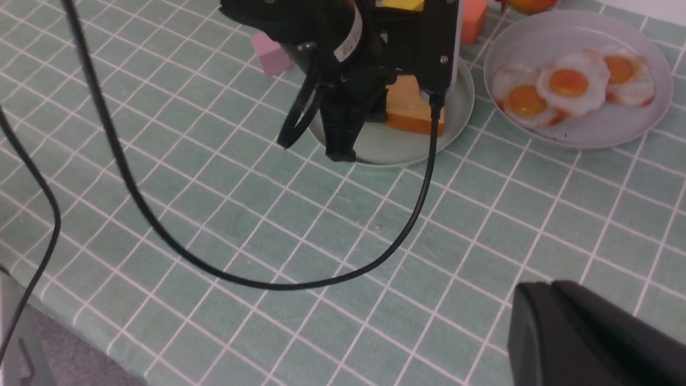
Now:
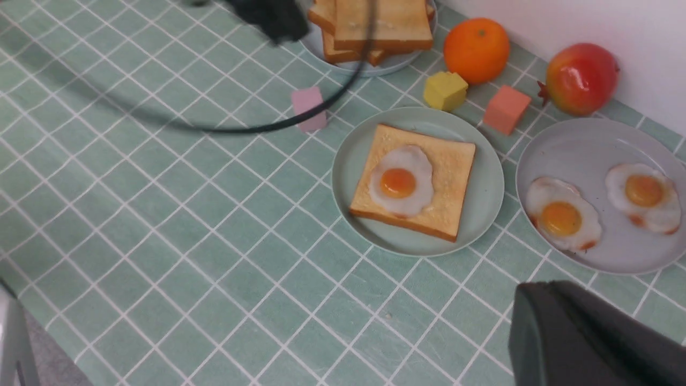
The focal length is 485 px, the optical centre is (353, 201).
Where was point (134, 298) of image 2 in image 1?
[124, 254]
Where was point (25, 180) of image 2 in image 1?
[5, 166]
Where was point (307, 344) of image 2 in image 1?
[301, 267]
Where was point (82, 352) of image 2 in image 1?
[79, 311]
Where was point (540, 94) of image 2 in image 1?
[497, 0]
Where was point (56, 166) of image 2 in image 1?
[32, 148]
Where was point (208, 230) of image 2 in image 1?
[188, 180]
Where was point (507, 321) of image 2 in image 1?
[496, 212]
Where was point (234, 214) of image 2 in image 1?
[212, 161]
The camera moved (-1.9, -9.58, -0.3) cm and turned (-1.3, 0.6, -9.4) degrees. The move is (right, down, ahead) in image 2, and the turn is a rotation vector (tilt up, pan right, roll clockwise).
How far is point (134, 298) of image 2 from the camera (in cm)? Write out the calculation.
Match in image 1: (124, 254)
Lens distortion: small
With the camera's turn undone = (124, 254) rotated by (1.3, -0.6, 9.4) degrees = (113, 205)
Disparity in y = 205 - 298 = -93 px
Pixels from centre = 205 - 201 = 4 px
Depth = (focal length × move down - pixels from centre × move ahead) / disparity = (485 × (-9.58) - 4 × (-0.3)) / (-93) = (-4646.3 - (-1.2)) / (-93) = -4645.1 / (-93) = 49.9 cm
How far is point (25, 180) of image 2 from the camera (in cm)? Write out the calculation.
Match in image 1: (5, 166)
Lens distortion: small
With the camera's turn undone = (5, 166) rotated by (1.3, -0.6, 9.4) degrees = (8, 97)
Disparity in y = 97 - 180 = -83 px
Pixels from centre = 97 - 201 = -104 px
Depth = (focal length × move down - pixels from centre × move ahead) / disparity = (485 × (-9.58) - (-104) × (-0.3)) / (-83) = (-4646.3 - 31.2) / (-83) = -4677.5 / (-83) = 56.4 cm
